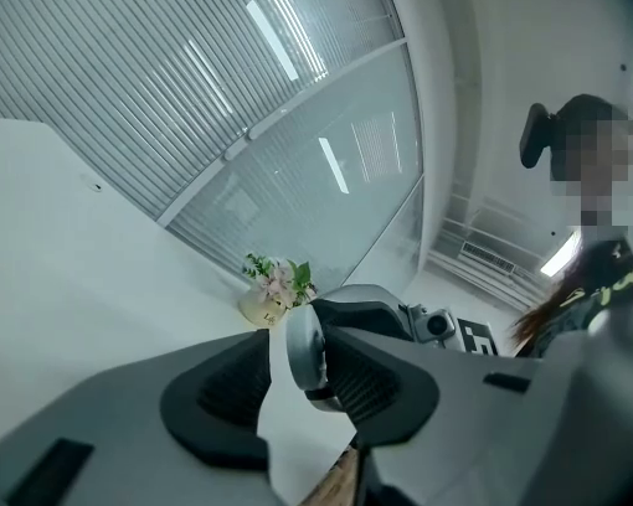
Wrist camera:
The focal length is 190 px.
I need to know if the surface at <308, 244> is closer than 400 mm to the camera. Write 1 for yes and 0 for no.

0

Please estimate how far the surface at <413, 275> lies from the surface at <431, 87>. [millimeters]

2758

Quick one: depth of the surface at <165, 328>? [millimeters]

181

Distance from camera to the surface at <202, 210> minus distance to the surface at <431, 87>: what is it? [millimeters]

-489

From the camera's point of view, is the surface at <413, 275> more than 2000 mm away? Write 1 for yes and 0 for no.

1

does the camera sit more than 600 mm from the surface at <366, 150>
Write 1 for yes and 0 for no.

1

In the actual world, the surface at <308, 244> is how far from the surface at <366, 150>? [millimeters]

566

